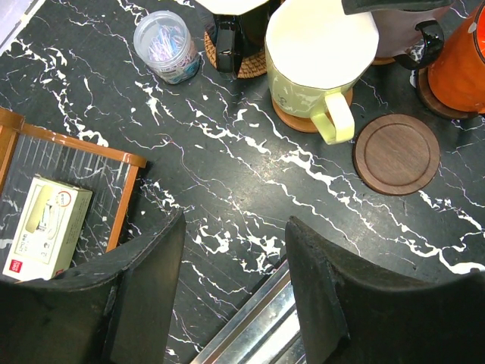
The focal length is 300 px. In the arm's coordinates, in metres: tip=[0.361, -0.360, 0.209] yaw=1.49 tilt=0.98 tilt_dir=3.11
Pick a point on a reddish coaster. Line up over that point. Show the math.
Reddish coaster: pixel (396, 151)
Going straight down, the gripper lands at: (249, 218)
Error right in the image ≈ 0.160 m
Error up in the image ≈ 0.072 m
Image right, in the arm's axes = (cos(yaw), sin(yaw)) = (cos(1.49), sin(1.49)) = (0.081, 0.997)
Image up, in the arm's axes = (-sin(yaw), cos(yaw)) = (-0.997, 0.081)
Move = error right × image right + error up × image up = 0.160 × (0.081, 0.997) + 0.072 × (-0.997, 0.081) = (-0.059, 0.165) m
Goal = tip + move = (0.361, -0.360) + (-0.059, 0.165) = (0.302, -0.195) m
Distance to move = √((-0.059)² + 0.165²) = 0.175 m
Lined up to begin with (within 0.02 m)? 0.175 ≥ 0.02, so no
